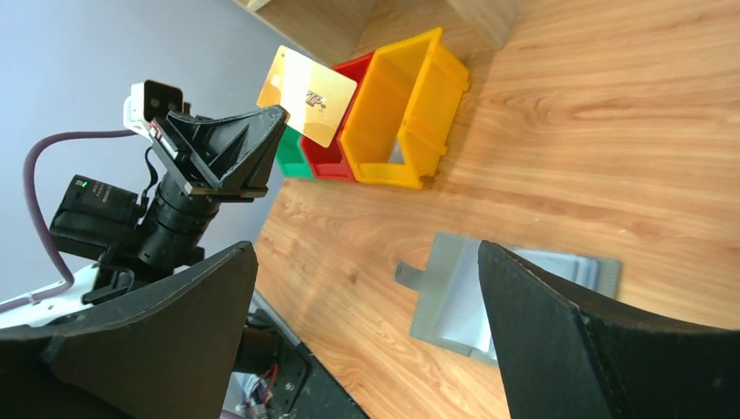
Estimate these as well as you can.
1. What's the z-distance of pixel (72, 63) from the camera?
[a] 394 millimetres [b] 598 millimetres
b
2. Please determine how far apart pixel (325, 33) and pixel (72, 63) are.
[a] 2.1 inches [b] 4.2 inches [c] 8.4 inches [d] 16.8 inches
d
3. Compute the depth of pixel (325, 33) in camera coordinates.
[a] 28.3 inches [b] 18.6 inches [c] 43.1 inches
a
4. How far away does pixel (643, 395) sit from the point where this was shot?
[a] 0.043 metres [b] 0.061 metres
b
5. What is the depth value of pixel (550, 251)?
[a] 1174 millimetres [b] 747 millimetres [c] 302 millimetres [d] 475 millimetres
c
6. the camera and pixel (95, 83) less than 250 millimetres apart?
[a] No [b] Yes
a
